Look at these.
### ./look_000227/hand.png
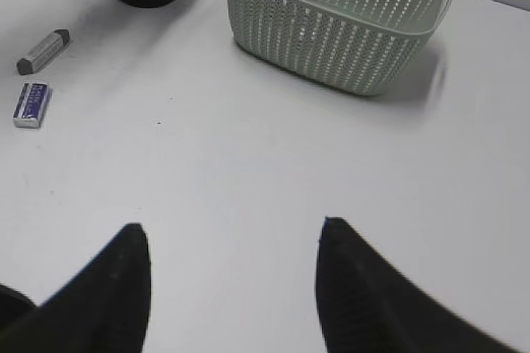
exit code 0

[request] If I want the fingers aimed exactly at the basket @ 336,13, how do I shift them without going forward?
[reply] Right: 9.2 cm, up: 0.8 cm.
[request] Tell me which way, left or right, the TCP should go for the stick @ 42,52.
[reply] Left.
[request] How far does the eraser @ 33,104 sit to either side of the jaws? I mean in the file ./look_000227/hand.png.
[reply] Left: 17.1 cm.
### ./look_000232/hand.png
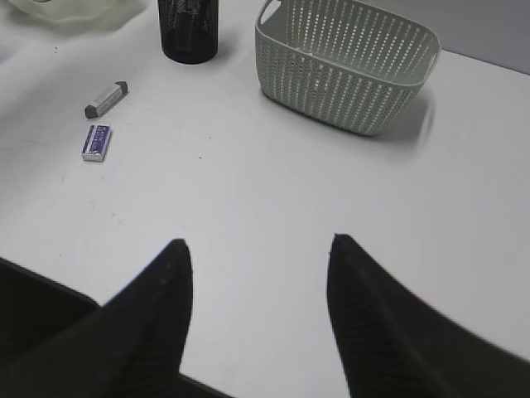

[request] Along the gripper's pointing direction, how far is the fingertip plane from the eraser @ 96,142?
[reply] 32.0 cm.
